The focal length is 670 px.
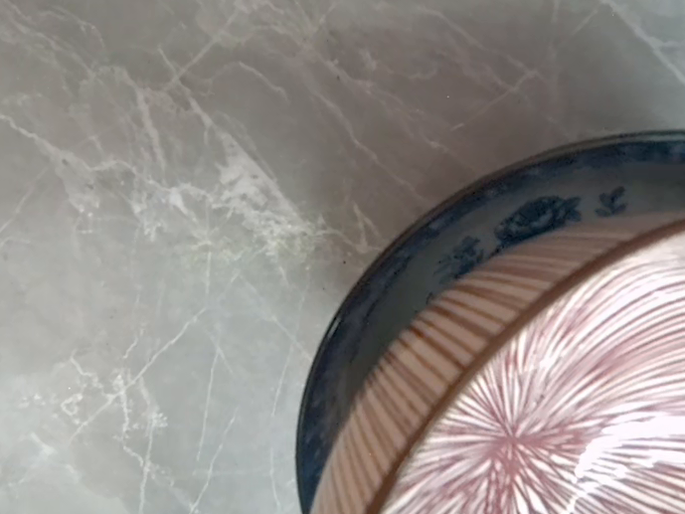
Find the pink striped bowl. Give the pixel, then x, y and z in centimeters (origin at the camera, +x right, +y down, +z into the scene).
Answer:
(682,484), at (6.5, 4.1, 13.3)

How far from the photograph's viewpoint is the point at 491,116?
15.8 centimetres

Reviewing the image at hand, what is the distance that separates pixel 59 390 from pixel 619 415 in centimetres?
15.1

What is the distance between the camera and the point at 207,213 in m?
0.173

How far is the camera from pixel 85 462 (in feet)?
0.664

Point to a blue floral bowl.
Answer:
[538, 216]

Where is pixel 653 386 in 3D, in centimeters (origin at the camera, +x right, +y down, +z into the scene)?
(5.7, 2.2, 12.7)

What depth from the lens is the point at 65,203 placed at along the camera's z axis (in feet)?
0.579

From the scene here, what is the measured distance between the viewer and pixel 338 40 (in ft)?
0.513

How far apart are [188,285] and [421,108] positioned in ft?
0.249

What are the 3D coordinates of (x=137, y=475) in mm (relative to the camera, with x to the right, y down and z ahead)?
(-62, 61, 202)

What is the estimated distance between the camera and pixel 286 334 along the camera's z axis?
0.182 m

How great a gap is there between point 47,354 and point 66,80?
0.074m

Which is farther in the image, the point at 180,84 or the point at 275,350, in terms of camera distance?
the point at 275,350

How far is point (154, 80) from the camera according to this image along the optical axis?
0.164 m

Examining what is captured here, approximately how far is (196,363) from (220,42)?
3.24 inches

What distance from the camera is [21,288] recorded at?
0.610ft
